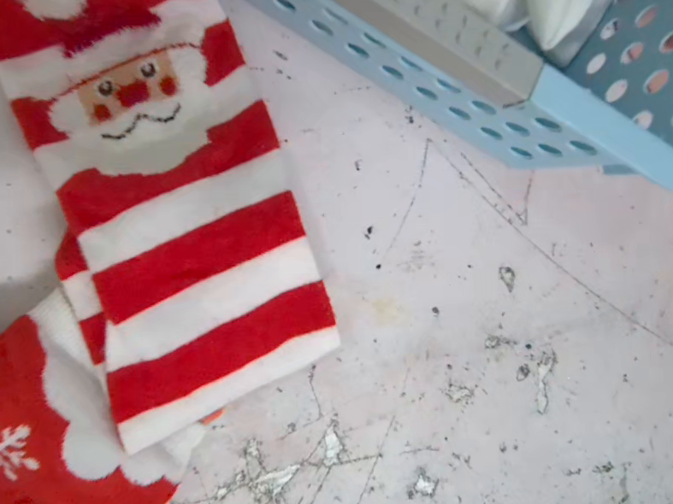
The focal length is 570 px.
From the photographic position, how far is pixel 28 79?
0.179 metres

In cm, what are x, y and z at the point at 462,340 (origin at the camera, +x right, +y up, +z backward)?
(5.0, -3.4, -25.2)

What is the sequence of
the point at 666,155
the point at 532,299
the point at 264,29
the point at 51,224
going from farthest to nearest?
1. the point at 532,299
2. the point at 264,29
3. the point at 51,224
4. the point at 666,155

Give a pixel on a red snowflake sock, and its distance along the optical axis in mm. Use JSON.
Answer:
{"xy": [44, 461], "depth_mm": 172}

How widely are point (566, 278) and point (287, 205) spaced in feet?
0.466

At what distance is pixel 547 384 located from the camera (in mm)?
268

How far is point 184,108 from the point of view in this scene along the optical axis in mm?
195

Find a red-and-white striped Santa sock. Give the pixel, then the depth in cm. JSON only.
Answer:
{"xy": [168, 223], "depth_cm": 17.9}

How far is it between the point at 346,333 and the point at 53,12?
0.494ft

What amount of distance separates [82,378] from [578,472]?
218 mm

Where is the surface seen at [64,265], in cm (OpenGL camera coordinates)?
(-8.7, -0.4, -17.4)

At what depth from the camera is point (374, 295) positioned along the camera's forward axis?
23.6cm

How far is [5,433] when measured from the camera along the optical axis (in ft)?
0.543

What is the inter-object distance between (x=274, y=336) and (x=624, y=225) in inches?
6.96

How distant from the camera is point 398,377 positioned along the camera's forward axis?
0.793 feet

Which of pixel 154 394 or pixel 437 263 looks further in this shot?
pixel 437 263

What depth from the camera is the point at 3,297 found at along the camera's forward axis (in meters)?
0.187

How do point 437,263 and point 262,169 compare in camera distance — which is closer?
point 262,169

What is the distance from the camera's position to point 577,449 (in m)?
0.276
